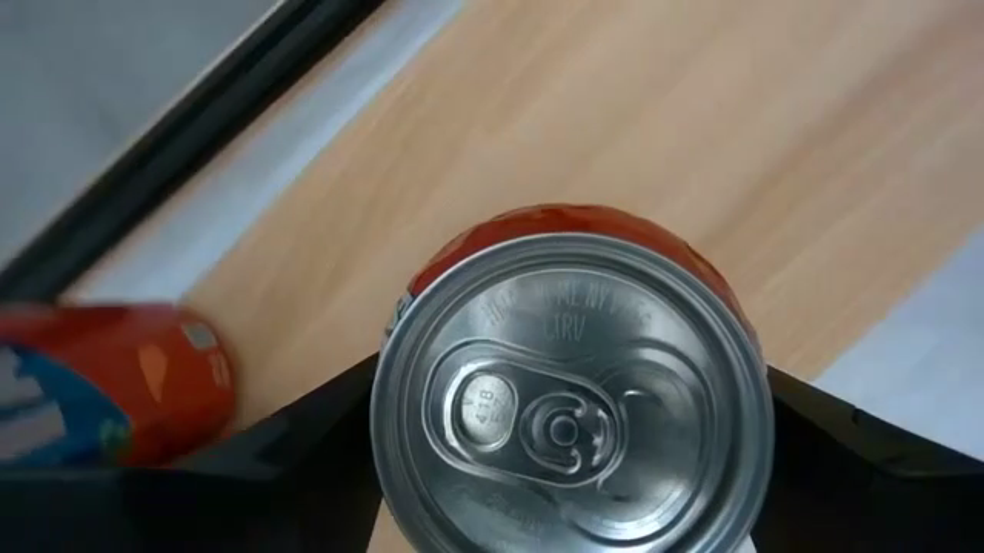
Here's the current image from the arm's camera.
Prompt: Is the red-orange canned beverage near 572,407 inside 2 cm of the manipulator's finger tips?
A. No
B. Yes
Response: A

